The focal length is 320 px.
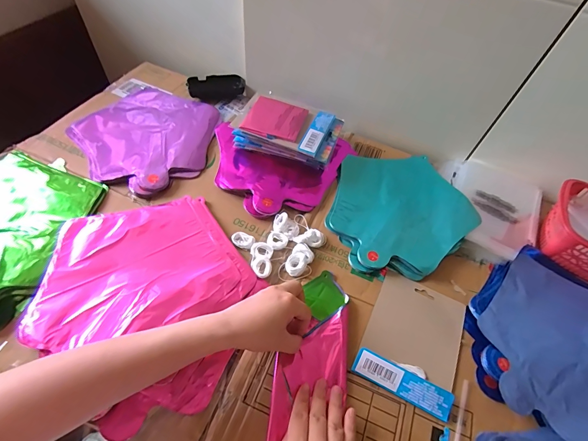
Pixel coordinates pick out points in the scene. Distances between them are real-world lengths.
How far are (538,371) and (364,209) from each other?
297 mm

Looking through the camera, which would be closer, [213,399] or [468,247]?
[213,399]

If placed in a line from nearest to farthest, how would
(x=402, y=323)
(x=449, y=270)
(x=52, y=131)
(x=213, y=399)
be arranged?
(x=213, y=399) < (x=402, y=323) < (x=449, y=270) < (x=52, y=131)

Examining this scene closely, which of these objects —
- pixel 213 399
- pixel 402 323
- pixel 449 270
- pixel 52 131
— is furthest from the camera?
pixel 52 131

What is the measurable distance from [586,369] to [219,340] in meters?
0.440

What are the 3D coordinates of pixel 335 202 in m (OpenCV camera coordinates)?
(0.067, -0.029, 0.516)

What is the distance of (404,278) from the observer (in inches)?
17.86

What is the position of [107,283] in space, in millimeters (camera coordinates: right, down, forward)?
(-233, 78, 395)

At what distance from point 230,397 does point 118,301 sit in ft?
0.575

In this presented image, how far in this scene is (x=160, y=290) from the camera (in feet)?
1.295

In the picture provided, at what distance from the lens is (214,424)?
0.338m

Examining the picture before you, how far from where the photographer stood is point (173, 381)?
35.5 centimetres

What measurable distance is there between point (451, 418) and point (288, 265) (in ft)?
0.847

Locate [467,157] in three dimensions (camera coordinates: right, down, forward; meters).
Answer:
(0.334, -0.120, 0.610)

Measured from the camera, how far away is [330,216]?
0.498 m

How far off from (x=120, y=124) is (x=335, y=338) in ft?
1.712

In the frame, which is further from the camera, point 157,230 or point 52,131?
point 52,131

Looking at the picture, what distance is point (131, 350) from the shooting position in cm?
27.4

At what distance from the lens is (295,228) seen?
18.62 inches

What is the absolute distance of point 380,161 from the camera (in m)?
0.585

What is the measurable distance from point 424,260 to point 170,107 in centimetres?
53.1

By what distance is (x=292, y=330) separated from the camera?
0.369 metres

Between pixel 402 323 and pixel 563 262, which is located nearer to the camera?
pixel 402 323
